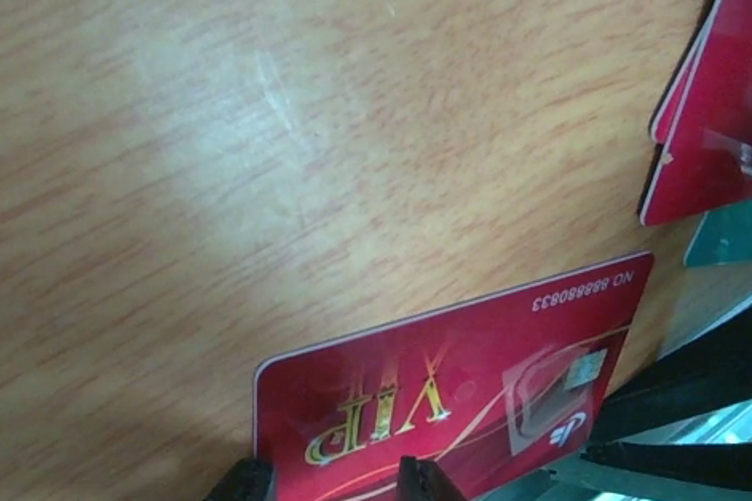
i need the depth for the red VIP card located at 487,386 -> 11.5 centimetres
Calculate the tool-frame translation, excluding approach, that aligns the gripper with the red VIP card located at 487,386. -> right by 2.8 centimetres, up by 0.2 centimetres
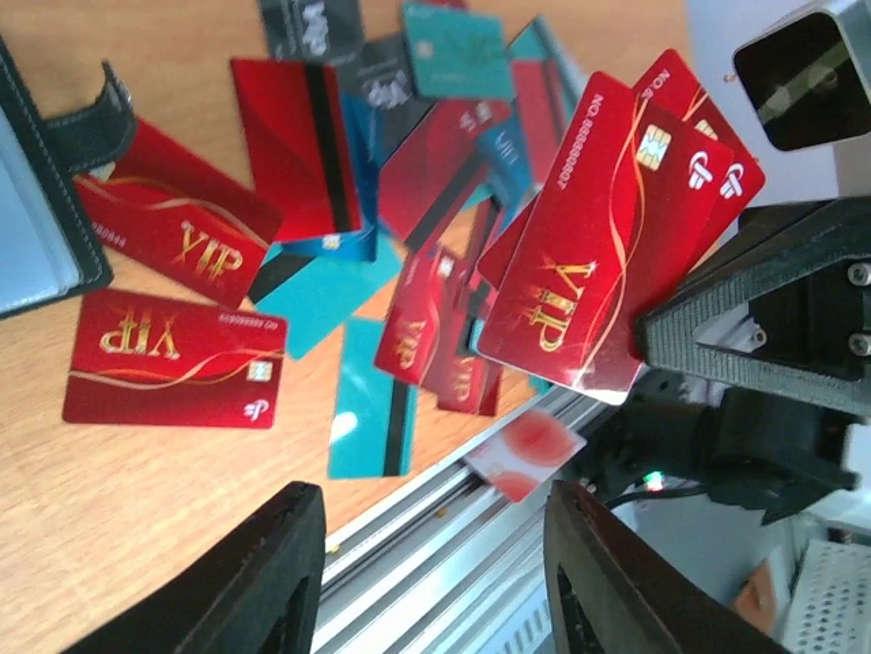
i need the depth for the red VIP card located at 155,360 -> 21.9 centimetres
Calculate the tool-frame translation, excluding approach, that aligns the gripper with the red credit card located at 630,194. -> right by 5.6 centimetres, up by 3.8 centimetres
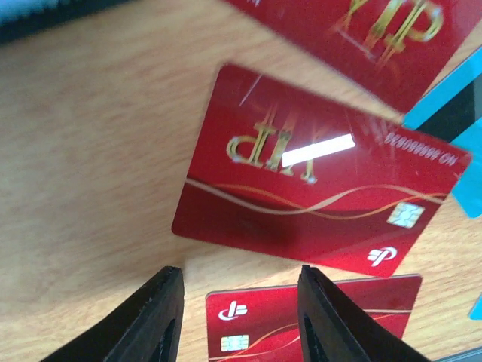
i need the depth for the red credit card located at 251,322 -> 11.4 centimetres
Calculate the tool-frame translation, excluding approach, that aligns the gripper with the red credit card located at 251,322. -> right by 0.4 centimetres, down by 2.8 centimetres
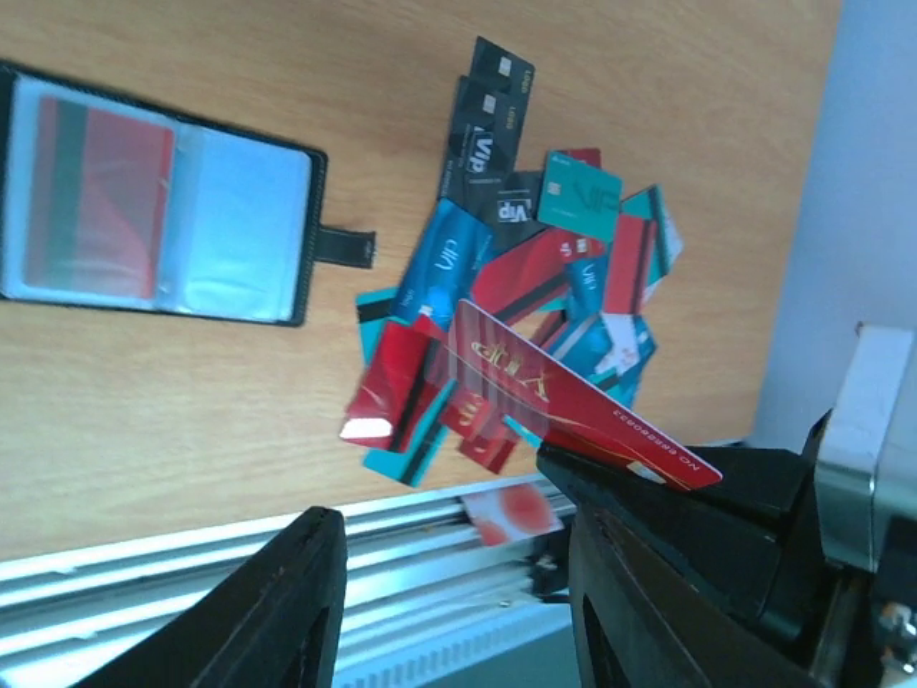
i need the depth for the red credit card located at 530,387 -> 16.7 centimetres
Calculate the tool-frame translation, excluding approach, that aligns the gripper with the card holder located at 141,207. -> left by 15.7 centimetres, up by 1.1 centimetres
